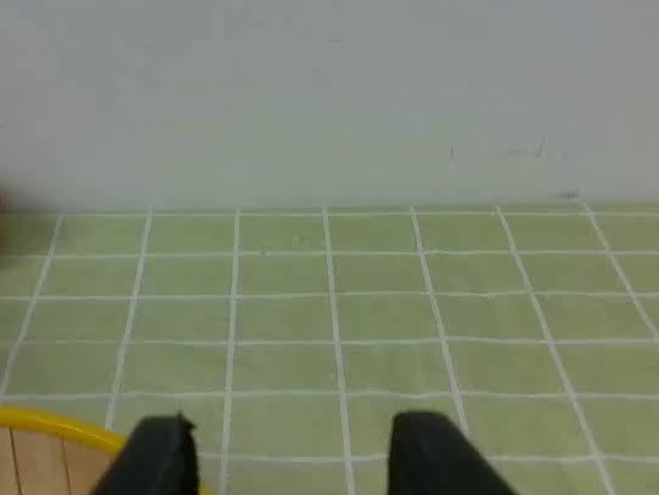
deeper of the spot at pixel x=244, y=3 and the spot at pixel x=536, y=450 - the spot at pixel x=244, y=3
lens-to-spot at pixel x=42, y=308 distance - 52.7 cm
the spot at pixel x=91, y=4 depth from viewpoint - 54.8 cm
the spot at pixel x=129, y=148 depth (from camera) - 59.6 cm
